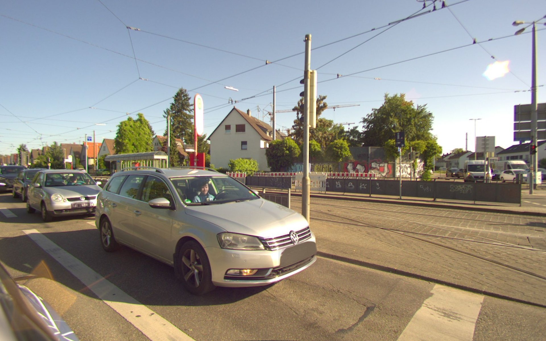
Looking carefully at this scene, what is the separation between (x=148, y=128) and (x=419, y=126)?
54748mm

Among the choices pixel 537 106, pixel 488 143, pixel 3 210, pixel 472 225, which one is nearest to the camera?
pixel 472 225

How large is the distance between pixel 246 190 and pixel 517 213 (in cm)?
956

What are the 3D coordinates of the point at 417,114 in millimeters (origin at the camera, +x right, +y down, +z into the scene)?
(24981, -8967, 47796)

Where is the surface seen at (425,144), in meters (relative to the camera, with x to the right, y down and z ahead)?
(17.28, -2.64, 31.18)

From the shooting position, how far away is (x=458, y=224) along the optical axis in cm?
797

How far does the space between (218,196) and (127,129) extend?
6010cm

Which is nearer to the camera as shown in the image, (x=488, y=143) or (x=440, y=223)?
(x=440, y=223)

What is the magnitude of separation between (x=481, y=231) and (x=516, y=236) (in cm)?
70

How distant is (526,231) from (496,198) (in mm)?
4422

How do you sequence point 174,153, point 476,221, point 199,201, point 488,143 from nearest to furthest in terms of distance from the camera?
point 199,201 < point 476,221 < point 488,143 < point 174,153

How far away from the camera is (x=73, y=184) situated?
969 centimetres

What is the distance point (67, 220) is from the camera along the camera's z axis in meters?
8.42

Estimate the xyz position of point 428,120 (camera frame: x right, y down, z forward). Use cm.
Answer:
(2777, -820, 4928)

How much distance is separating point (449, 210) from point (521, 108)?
18.3 m

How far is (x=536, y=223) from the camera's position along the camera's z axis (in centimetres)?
829

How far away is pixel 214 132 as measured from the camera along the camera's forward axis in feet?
160

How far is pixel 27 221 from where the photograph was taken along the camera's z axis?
341 inches

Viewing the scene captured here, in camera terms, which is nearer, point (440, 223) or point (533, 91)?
point (440, 223)

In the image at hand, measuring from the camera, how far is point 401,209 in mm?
11065

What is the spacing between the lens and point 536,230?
23.9 ft

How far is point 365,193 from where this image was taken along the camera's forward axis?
564 inches

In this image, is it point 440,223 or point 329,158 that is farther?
point 329,158
